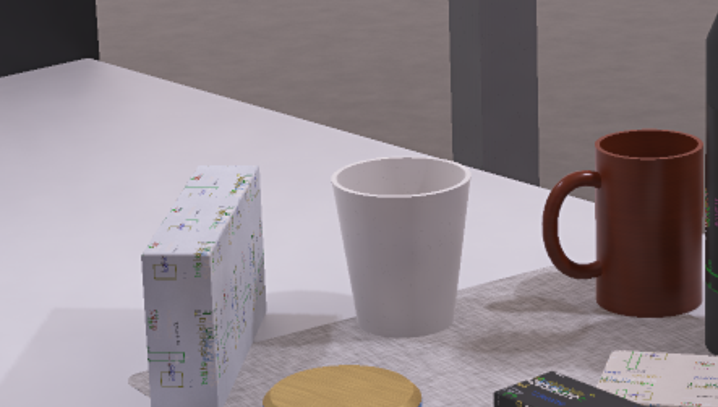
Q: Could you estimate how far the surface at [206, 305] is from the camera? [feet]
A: 4.3
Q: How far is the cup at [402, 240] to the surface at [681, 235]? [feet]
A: 0.6
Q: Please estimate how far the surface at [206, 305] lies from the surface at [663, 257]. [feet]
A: 1.0
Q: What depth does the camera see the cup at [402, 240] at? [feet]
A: 4.6
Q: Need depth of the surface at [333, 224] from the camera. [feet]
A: 5.4
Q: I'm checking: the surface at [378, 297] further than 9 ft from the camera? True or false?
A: False.
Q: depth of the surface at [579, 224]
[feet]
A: 5.3
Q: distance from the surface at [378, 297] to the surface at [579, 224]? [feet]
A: 0.8
